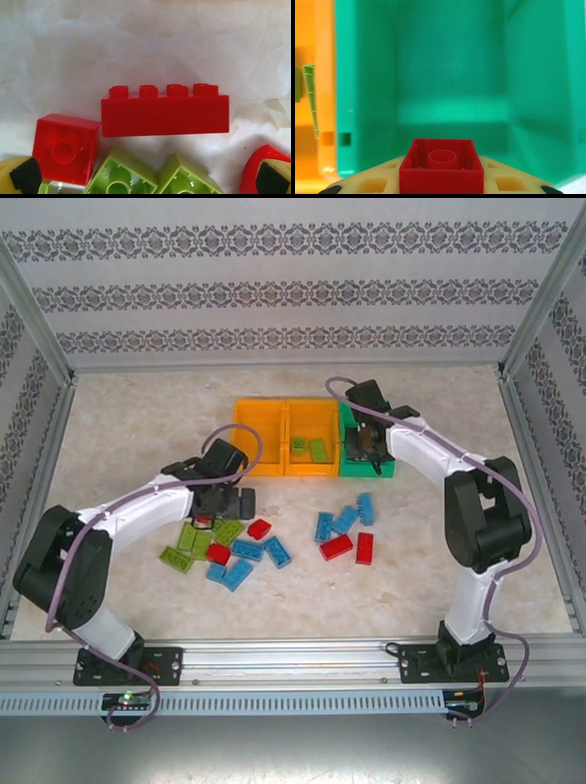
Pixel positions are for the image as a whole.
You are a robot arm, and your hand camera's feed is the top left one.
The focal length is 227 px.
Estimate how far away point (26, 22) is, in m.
0.14
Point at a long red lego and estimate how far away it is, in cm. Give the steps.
Pixel: (165, 113)
Endpoints: (101, 112), (229, 107)
Size in the image = √((229 - 101)² + (112 - 107)²) = 128 px
Physical size ≈ 6.3 cm
Distance from the camera = focal length × physical size / size in the image = 227 × 6.3 / 128 = 11.2 cm
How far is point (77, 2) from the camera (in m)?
0.14
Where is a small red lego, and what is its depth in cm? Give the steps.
Pixel: (66, 149)
Endpoints: (59, 181), (70, 116)
Size in the image = √((70 - 59)² + (181 - 116)²) = 66 px
Physical size ≈ 3.5 cm
Distance from the camera = focal length × physical size / size in the image = 227 × 3.5 / 66 = 12.0 cm
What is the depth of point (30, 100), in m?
0.14
